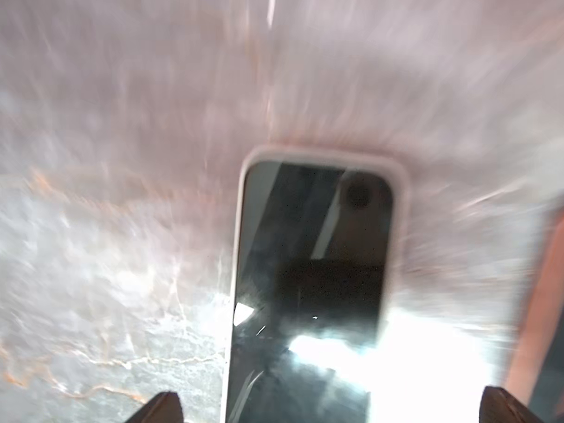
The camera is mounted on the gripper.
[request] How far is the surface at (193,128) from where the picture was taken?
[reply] Around 16.4 cm
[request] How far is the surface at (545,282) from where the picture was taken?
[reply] Around 12.4 cm
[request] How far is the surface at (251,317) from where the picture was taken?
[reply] Around 16.0 cm
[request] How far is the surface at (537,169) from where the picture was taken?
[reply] Around 12.7 cm
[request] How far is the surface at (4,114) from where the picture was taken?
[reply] Around 18.7 cm
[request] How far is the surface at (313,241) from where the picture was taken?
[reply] Around 14.9 cm
